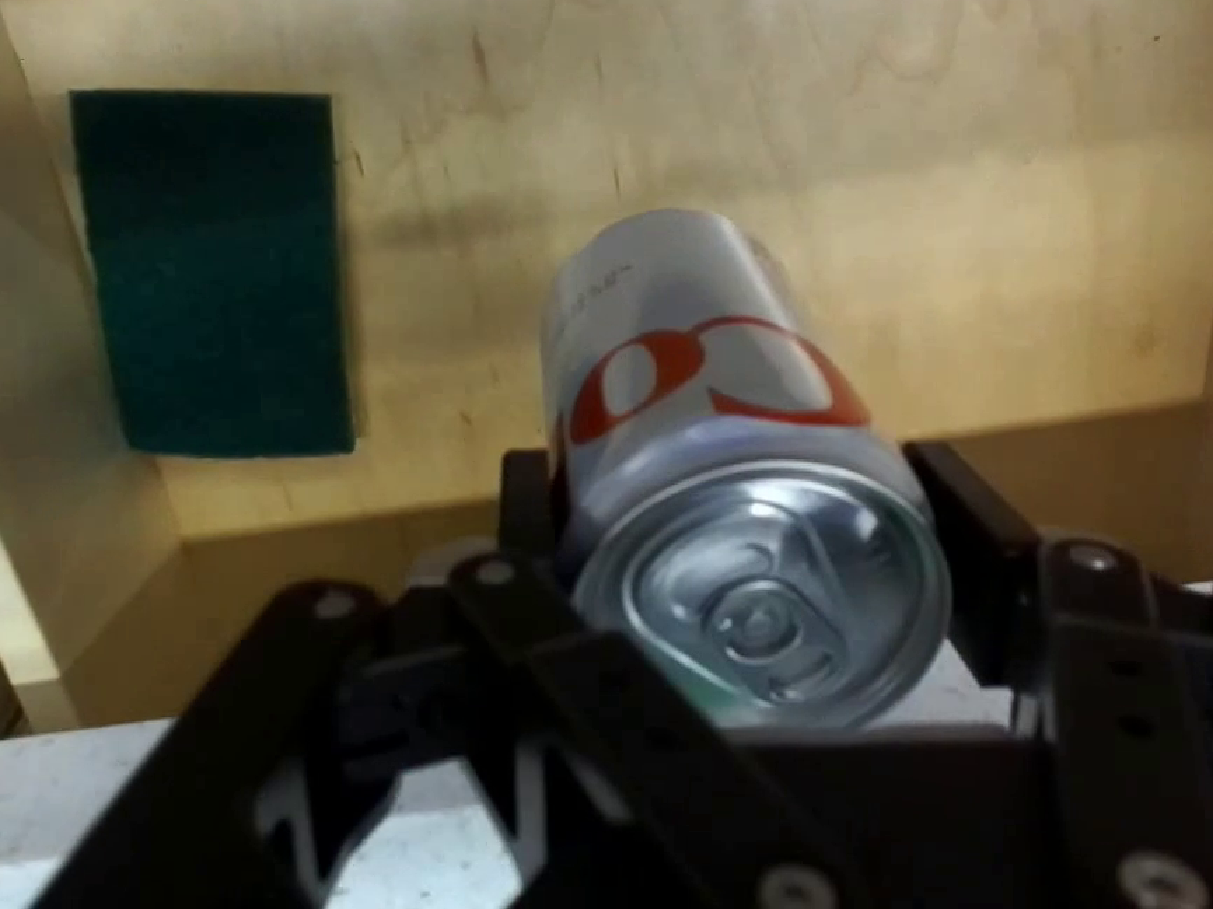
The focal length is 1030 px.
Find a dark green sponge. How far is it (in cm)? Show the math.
Pixel: (205, 164)
Endpoints: (199, 93), (225, 458)
Size in pixels = √((225 − 199)² + (458 − 93)²) = 366 px
Real size ≈ 11.1 cm
Depth = focal length × real size / size in pixels = 1030 × 11.1 / 366 = 31.2 cm
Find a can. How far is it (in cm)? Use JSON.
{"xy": [747, 546], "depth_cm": 14.5}
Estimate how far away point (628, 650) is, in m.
0.10
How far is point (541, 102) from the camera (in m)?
0.30
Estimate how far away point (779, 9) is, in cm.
28.7
